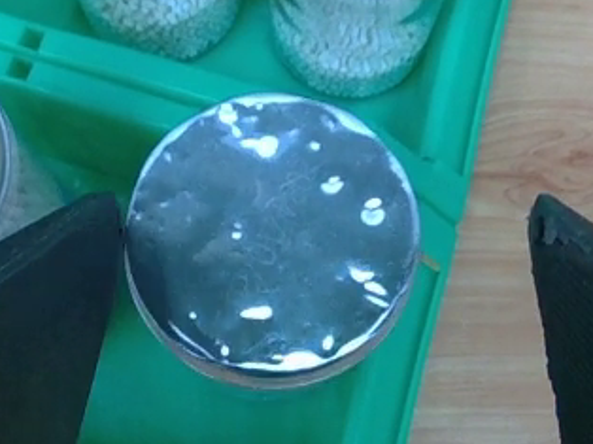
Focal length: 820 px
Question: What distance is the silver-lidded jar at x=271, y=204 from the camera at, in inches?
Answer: 6.1 in, roughly.

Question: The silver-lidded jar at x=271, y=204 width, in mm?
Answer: Looks like 55 mm.

